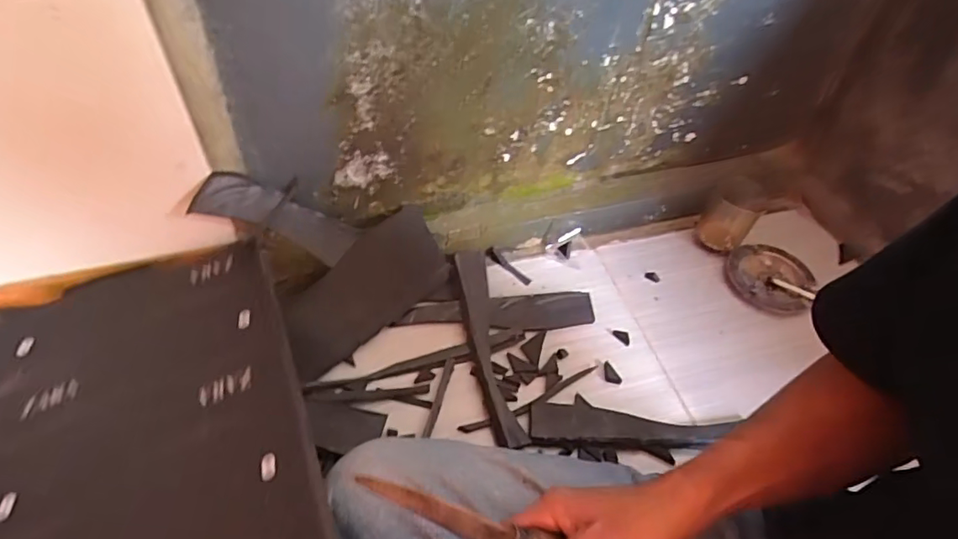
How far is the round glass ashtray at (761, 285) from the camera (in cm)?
75.0
